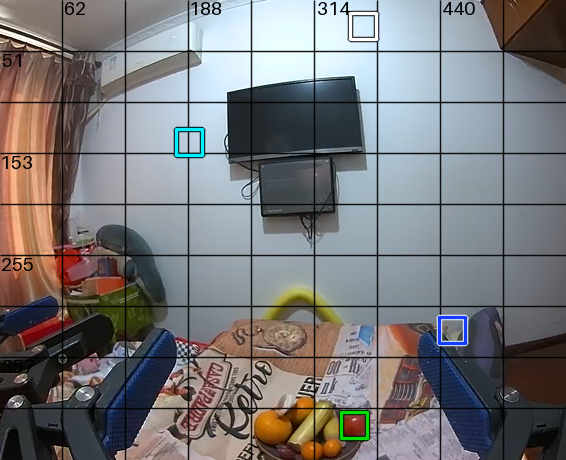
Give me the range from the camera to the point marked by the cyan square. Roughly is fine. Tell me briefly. 1.7 m.
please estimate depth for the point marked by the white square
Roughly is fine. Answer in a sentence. It's roughly 1.4 m from the lens.
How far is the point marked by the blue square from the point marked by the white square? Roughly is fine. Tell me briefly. About 1.9 m apart.
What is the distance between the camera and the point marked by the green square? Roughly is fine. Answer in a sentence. That's 0.4 m.
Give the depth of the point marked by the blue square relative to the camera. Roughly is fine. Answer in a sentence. I'd estimate 1.4 m.
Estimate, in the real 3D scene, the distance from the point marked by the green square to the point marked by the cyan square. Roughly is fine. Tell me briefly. Close to 1.7 m.
